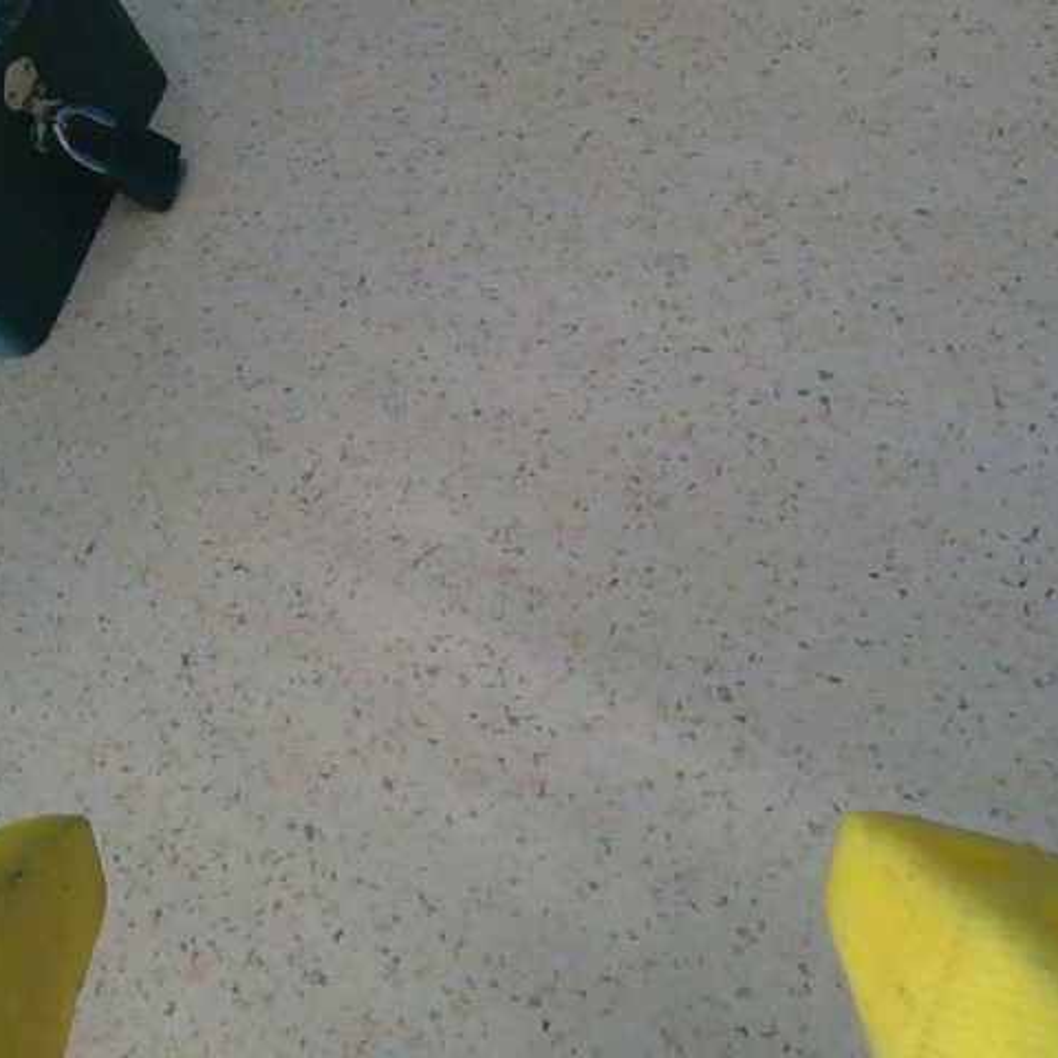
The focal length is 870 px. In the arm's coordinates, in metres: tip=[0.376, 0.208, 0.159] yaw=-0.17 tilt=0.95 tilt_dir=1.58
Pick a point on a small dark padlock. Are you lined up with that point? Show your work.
Small dark padlock: at (144, 166)
Going straight down, the gripper lands at: (597, 921)
Offset right in the picture ≈ -0.163 m
Offset up in the picture ≈ 0.293 m
Picture right, in the arm's axes = (cos(yaw), sin(yaw)) = (cos(-0.17), sin(-0.17)) = (0.986, -0.169)
Picture up, in the arm's axes = (-sin(yaw), cos(yaw)) = (0.169, 0.986)
Move = offset right * picture right + offset up * picture up = -0.163 * (0.986, -0.169) + 0.293 * (0.169, 0.986) = (-0.111, 0.316) m
Target = tip + move = (0.376, 0.208) + (-0.111, 0.316) = (0.265, 0.524) m
Length of the move = sqrt((-0.111)^2 + 0.316^2) = 0.335 m
Lined up (within 0.02 m)? 0.335 >= 0.02, so no
